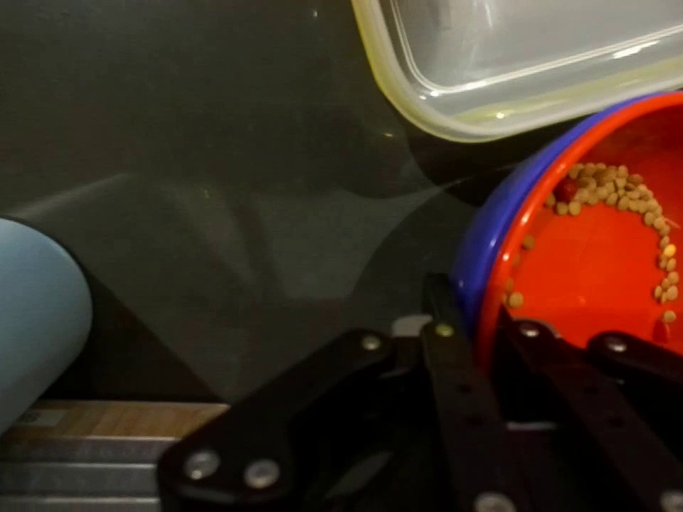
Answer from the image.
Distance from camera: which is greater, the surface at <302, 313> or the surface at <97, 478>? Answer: the surface at <302, 313>
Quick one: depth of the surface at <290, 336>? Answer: 24 centimeters
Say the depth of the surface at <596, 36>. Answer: 21 centimeters
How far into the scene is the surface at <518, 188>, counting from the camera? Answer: 14 centimeters
